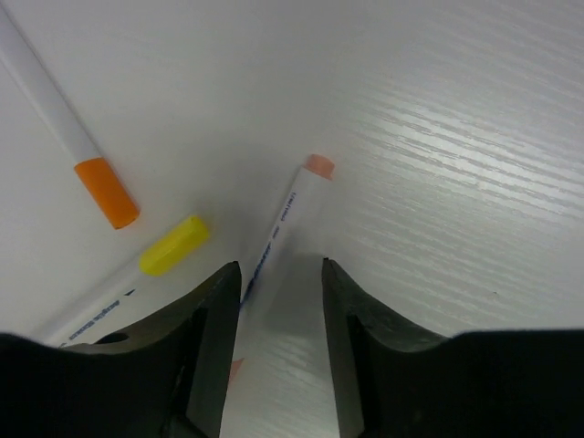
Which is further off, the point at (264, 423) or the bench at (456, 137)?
The point at (264, 423)

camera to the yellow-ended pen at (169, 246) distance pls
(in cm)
15.1 centimeters

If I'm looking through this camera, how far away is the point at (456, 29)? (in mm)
138 millimeters

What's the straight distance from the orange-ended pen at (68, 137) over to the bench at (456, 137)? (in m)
0.162 meters

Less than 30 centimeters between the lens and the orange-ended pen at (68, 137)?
Yes

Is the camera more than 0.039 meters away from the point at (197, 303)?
Yes

